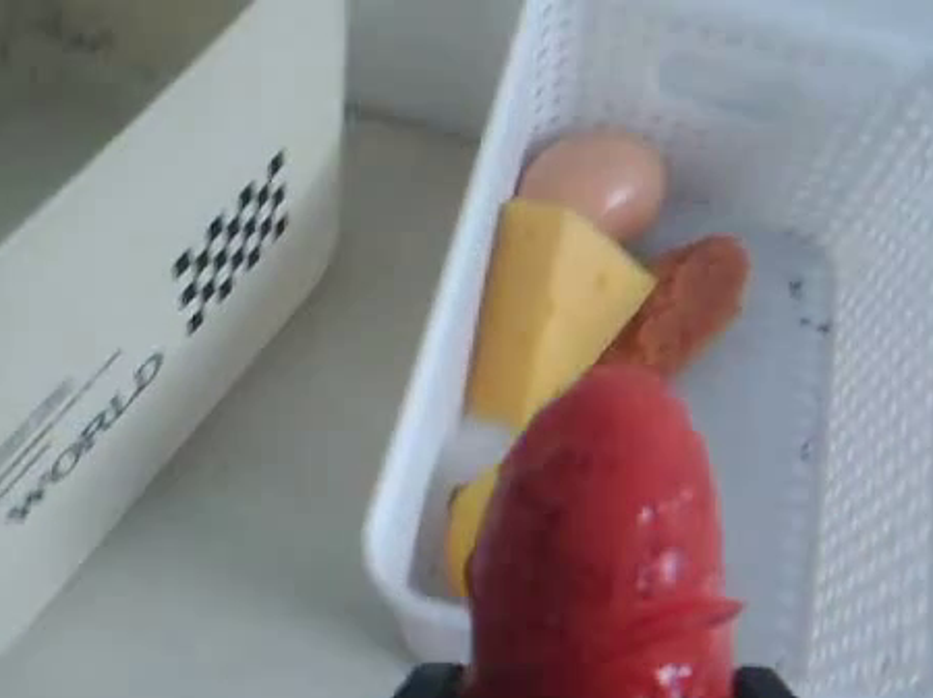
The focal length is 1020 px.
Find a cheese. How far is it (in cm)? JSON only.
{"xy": [562, 291], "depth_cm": 33.1}
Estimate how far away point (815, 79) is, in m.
0.345
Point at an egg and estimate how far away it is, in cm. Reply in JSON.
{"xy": [604, 175], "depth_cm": 36.0}
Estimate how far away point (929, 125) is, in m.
0.341
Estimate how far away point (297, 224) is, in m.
0.316
